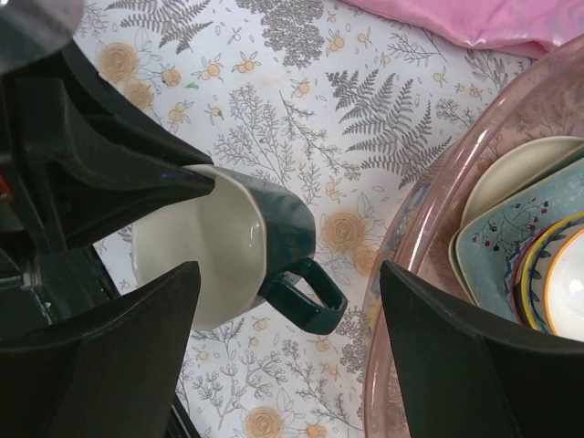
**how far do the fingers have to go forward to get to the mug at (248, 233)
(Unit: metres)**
Something like 0.029 m.

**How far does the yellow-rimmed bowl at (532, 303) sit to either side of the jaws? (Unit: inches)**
Just about 6.7 in right.

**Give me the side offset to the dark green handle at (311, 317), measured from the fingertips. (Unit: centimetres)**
For the dark green handle at (311, 317): 1.1 cm right.

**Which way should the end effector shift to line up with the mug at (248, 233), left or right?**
Hmm, left.

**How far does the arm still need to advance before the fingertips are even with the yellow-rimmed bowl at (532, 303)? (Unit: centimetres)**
3.6 cm or so.

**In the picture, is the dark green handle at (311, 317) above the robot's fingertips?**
No.

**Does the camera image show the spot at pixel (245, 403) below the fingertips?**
Yes.

